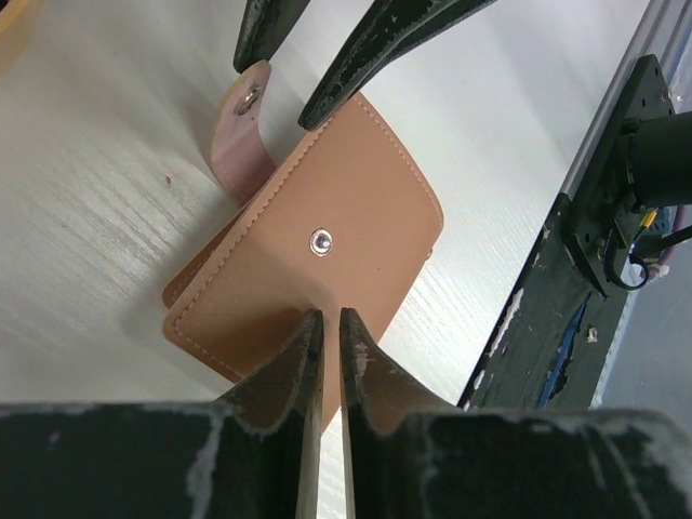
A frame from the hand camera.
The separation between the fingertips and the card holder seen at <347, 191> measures 0.044 m.
